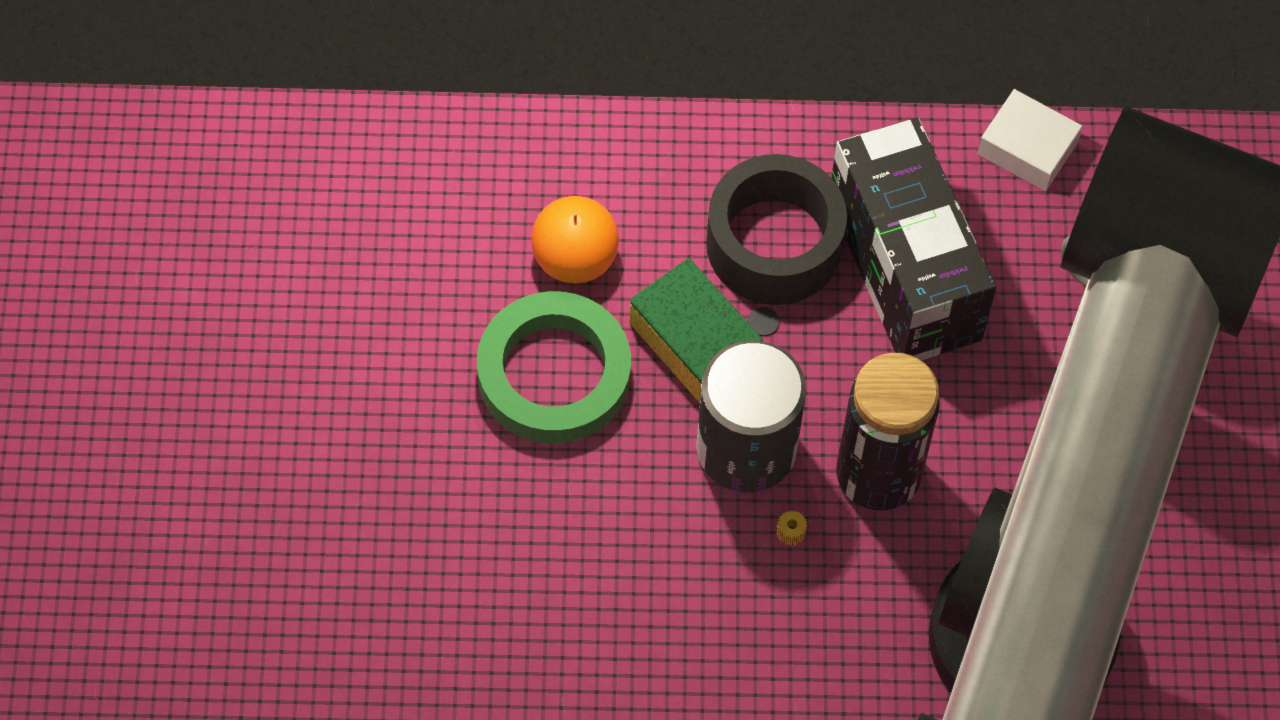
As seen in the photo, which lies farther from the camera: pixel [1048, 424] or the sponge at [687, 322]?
The sponge at [687, 322].
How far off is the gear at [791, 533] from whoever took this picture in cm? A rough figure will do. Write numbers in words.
Two hundred twenty-three centimetres.
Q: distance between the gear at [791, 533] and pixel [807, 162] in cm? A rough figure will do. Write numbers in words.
Twenty-nine centimetres.
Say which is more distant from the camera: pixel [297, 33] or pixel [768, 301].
Pixel [297, 33].
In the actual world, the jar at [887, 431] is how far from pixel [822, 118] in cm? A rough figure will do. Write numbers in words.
Thirty-six centimetres.
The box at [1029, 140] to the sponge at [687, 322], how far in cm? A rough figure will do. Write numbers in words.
Thirty-one centimetres.
